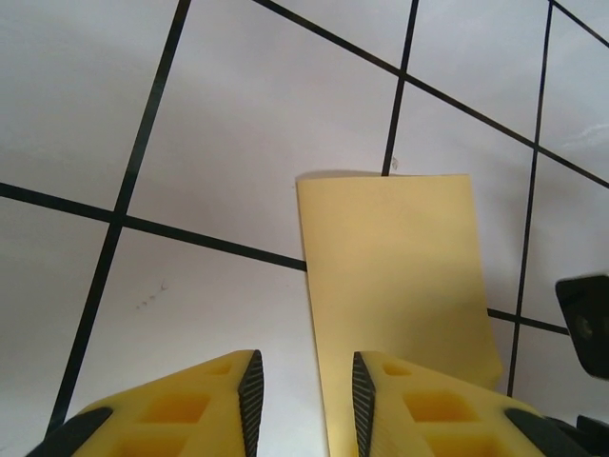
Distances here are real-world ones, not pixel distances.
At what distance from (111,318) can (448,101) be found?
0.180 metres

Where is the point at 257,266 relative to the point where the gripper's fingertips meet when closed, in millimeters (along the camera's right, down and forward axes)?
(-19, -21, 49)

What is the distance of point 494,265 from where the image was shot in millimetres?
196

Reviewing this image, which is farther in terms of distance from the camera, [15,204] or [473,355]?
[473,355]

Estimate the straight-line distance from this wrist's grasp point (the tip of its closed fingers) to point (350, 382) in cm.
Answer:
7.1

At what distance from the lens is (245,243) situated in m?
0.141

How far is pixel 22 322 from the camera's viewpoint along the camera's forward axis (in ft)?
0.365

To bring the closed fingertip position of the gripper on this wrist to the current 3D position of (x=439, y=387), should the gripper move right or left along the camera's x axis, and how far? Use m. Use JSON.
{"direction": "right", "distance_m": 0.025}

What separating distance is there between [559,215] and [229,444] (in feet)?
0.764

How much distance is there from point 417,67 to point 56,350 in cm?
19.0

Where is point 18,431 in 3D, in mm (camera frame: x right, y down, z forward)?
(-83, 59, 109)

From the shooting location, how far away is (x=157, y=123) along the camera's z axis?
0.131m

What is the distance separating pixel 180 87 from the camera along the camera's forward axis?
0.136 metres

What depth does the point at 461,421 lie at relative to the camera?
0.198 feet

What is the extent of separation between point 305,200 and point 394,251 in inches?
1.90

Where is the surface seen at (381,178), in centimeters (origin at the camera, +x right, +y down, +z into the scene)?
(3.5, -2.4, 17.0)

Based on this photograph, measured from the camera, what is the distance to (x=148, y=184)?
0.129 metres

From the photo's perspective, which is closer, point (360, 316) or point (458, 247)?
point (360, 316)

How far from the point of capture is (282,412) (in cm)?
14.3

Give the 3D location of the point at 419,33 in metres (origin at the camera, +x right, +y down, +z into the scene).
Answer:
(0.058, -0.098, 0.186)

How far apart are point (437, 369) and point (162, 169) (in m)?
0.148

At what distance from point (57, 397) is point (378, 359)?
99 mm

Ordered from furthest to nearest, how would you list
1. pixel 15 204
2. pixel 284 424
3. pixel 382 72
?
pixel 382 72 → pixel 284 424 → pixel 15 204

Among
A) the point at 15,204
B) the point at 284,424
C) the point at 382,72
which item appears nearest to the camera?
the point at 15,204

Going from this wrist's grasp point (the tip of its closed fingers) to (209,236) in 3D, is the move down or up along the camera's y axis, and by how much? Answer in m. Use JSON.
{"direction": "up", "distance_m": 0.032}

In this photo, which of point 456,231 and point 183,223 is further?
point 456,231

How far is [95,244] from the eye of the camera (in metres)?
0.121
